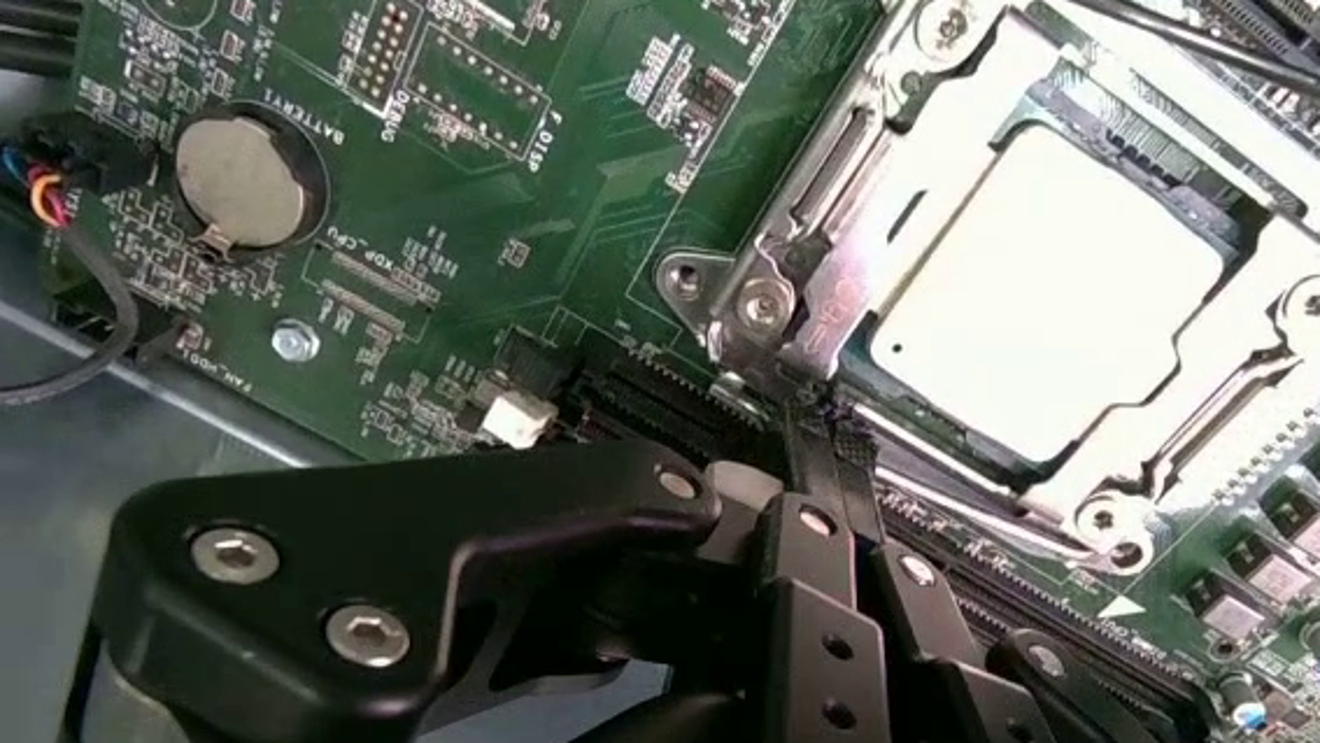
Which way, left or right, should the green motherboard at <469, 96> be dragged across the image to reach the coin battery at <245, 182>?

Left.

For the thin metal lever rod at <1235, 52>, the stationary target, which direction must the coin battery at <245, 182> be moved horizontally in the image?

Right.

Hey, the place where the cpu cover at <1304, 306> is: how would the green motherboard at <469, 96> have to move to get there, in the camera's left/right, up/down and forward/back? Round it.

Right by 5in, then down by 1in, then forward by 0in.

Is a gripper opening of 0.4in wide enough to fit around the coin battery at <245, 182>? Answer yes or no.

No.

